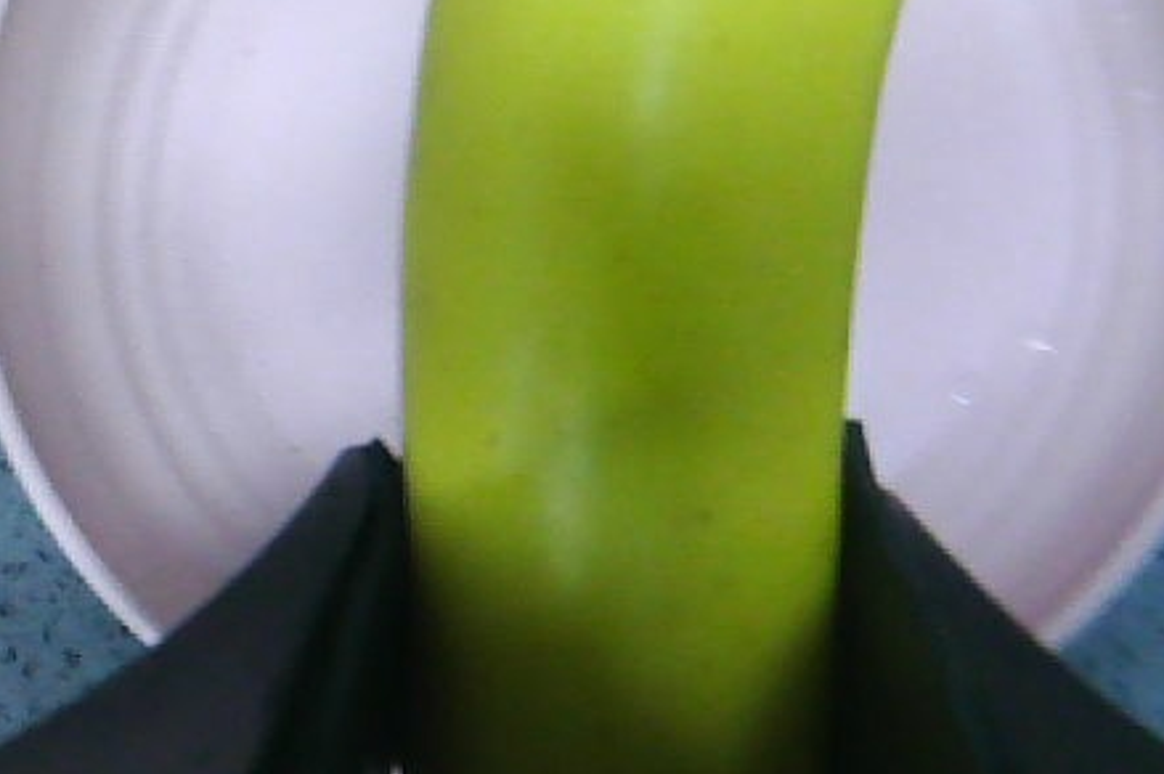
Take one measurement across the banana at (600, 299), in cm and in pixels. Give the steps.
True span ≈ 3.7 cm
Edge pixels: (407, 263), (847, 346)
Span in the image = √((847 - 407)² + (346 - 263)²) = 448 px
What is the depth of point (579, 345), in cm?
9.7
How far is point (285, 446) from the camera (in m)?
0.204
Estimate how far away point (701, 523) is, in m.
0.099
